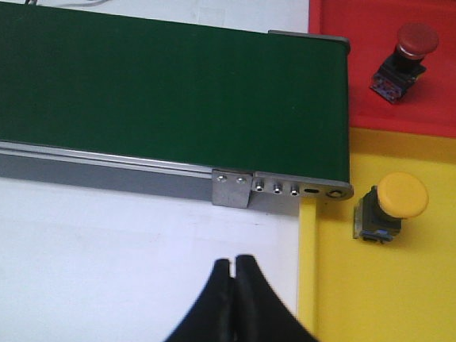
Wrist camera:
Report the horizontal and vertical correction that brings the gripper in line with the yellow tray @ (x=398, y=307).
Right 13.7 centimeters, then down 14.6 centimeters
Report the horizontal and vertical correction that brings the gripper in line with the red button @ (x=418, y=39).
Right 16.9 centimeters, then up 6.6 centimeters
How far does the arm still need to advance before the fingertips are even with the yellow tray @ (x=398, y=307)?
17.8 centimeters
What's the spacing between the jaw tips and the red tray @ (x=446, y=105)?
40.7 centimeters
How far ahead of the fingertips, along the gripper's axis, is the red button @ (x=418, y=39)?
29.4 centimeters
With a tolerance of 5 centimeters, is the gripper pointed at the yellow button @ (x=402, y=194)?
No
After going 10 centimeters forward, am I still short of the yellow button @ (x=402, y=194)?
Yes
